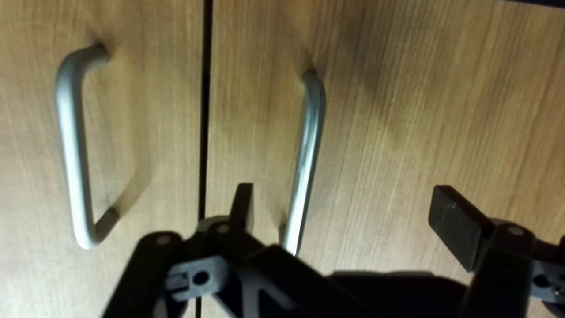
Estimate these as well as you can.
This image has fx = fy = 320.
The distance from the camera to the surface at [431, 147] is 19 cm.
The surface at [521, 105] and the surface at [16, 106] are 28 cm apart.
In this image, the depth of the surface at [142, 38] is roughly 16 cm.
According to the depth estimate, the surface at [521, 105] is 18 cm from the camera.
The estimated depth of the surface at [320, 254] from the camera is 22 cm.
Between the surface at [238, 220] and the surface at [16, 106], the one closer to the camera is the surface at [238, 220].
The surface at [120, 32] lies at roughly 16 cm from the camera.
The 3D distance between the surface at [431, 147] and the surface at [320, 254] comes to 10 cm.
